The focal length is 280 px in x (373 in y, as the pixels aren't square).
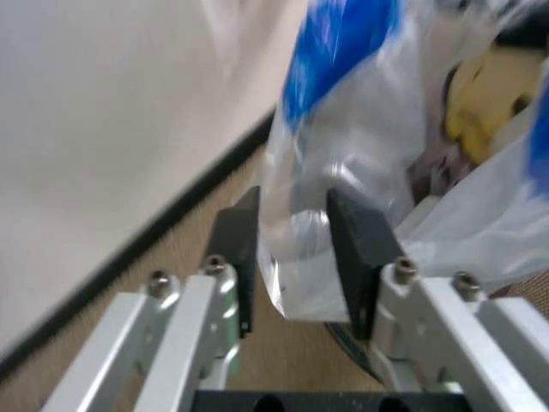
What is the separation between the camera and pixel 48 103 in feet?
1.034

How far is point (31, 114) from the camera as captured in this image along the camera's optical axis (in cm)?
31.2

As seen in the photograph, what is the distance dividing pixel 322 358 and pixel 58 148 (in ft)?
1.411

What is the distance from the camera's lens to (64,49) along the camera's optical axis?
29.7cm

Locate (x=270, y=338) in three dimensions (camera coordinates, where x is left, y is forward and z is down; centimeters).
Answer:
(0.2, 46.7, 16.1)

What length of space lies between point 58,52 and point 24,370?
45.5 cm

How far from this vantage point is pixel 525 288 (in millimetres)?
406

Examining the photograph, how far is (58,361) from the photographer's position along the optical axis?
0.495 meters

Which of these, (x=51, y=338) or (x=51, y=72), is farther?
(x=51, y=338)

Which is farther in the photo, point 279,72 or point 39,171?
point 279,72

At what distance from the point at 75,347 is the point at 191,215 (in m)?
0.269

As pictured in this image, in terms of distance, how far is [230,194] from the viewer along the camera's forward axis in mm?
569

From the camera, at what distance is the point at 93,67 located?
0.323 m

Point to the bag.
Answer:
(377,145)

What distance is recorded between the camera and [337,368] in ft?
1.415

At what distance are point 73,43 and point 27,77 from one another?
0.053 metres

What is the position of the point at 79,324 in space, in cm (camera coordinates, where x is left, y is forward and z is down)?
(35.8, 51.4, 15.9)
